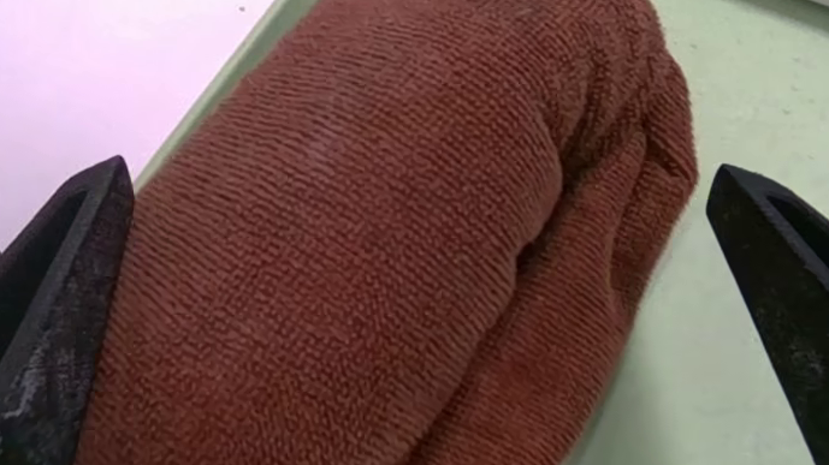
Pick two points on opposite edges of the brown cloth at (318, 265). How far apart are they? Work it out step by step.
True size ~ 8.5 cm
Edge pixels: (144, 190), (603, 388)
Size in the image = sqrt((603 - 144)**2 + (388 - 190)**2) = 500 px
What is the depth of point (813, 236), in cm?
10.1
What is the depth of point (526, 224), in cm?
11.9
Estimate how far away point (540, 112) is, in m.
0.118
